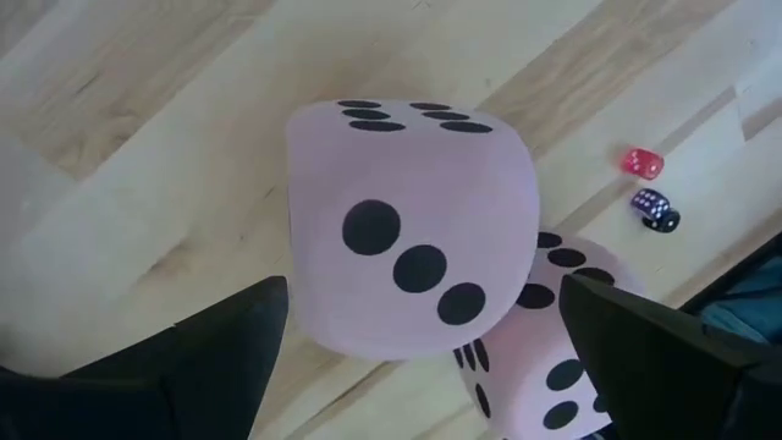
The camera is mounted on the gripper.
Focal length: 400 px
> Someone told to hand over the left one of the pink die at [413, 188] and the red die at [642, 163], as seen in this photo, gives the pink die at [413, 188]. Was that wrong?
no
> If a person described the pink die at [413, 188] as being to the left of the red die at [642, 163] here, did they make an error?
no
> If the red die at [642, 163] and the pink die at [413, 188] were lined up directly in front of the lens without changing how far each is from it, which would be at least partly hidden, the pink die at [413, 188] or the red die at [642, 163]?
the red die
